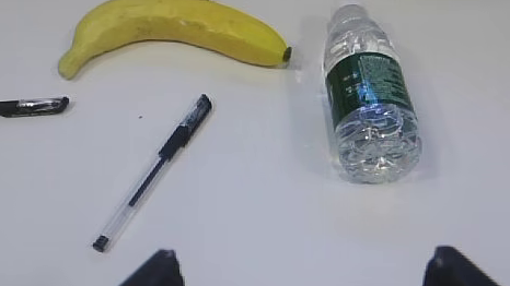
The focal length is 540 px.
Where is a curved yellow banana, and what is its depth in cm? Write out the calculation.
Position in the image: (186, 18)
Edges: (75, 38), (267, 25)
Apparent size = sqrt((267 - 75)^2 + (38 - 25)^2) = 192 px
Real size ≈ 16.3 cm
Depth = focal length * real size / apparent size = 540 * 16.3 / 192 = 45.8 cm
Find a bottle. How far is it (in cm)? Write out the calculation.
Position in the image: (375, 124)
Edges: (329, 99), (405, 86)
Apparent size = sqrt((405 - 329)^2 + (99 - 86)^2) = 77 px
Real size ≈ 5.5 cm
Depth = focal length * real size / apparent size = 540 * 5.5 / 77 = 38.6 cm
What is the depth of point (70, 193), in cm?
39.3
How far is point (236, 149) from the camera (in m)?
0.418
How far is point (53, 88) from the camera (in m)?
0.460
